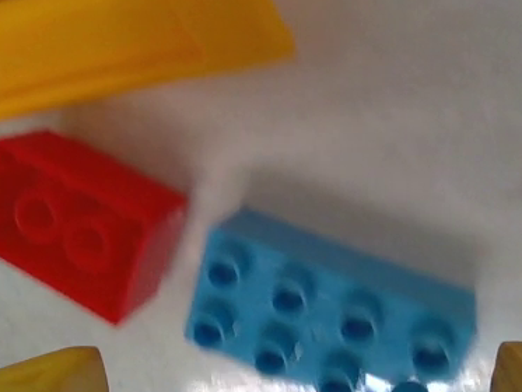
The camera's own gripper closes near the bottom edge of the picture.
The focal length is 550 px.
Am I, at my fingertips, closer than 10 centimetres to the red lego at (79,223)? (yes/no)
Yes
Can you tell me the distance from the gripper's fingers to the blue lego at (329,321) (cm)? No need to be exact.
It's 3 centimetres.
